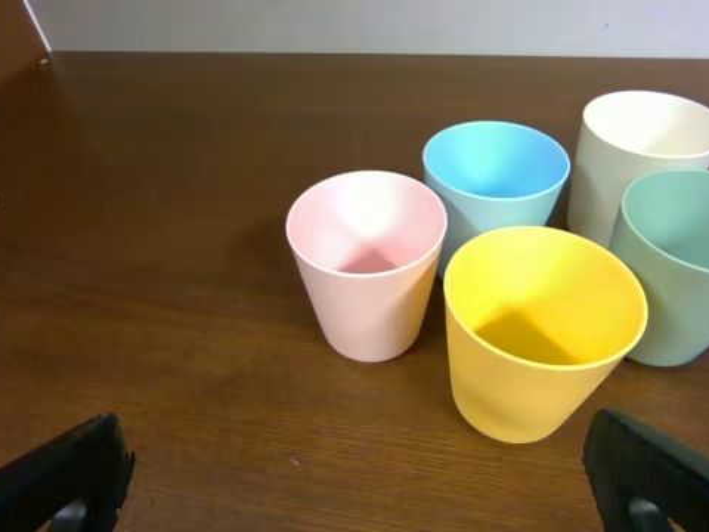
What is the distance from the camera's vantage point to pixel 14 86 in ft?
1.924

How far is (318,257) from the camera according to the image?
0.846 feet

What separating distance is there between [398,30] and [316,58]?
0.103 metres

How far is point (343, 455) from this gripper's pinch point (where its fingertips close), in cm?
14.9

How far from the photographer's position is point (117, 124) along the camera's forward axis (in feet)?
1.629

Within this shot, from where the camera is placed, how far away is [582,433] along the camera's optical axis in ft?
0.758

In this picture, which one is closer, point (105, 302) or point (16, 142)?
point (105, 302)

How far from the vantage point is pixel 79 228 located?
37.6 centimetres

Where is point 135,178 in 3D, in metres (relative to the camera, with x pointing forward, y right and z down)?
(0.423, -0.192, -0.077)

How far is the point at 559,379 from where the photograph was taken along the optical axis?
169mm

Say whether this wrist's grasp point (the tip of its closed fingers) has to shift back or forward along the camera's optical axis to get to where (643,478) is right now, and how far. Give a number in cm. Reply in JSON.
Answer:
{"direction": "back", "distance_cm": 1.9}

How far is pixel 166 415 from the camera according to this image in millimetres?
254

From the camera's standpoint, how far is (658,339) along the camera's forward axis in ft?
0.761

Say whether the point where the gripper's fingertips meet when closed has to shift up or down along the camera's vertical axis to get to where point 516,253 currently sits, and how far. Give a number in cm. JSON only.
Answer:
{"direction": "up", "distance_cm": 4.0}

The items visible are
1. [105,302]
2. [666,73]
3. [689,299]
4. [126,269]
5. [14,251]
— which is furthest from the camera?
[666,73]

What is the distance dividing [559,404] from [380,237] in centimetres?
12.8

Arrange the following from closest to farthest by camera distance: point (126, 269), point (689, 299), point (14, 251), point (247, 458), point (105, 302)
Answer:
point (689, 299), point (247, 458), point (105, 302), point (126, 269), point (14, 251)

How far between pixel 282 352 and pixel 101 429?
0.632 ft

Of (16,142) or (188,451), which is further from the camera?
(16,142)

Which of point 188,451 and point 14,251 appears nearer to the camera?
point 188,451

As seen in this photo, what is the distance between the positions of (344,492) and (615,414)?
0.530 ft

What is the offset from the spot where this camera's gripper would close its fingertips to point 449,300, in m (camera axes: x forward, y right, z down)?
(0.093, 0.037, -0.020)

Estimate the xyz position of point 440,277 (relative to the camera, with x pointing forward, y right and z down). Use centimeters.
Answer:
(31.0, 5.6, 0.7)

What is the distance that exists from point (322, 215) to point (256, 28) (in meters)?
0.445

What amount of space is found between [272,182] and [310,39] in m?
0.280

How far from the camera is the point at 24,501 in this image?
0.221 feet

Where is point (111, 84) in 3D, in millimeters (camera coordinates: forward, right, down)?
(572, -289, -215)
